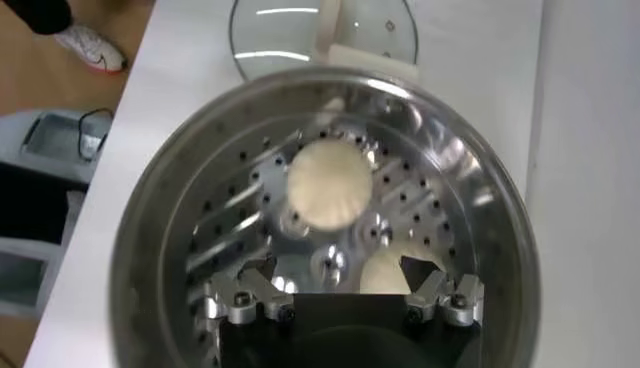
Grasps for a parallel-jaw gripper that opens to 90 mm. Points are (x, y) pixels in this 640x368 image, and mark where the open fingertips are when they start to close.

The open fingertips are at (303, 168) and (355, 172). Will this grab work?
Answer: No

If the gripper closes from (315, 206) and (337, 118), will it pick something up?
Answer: No

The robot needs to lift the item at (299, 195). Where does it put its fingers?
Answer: [[285, 157], [370, 213]]

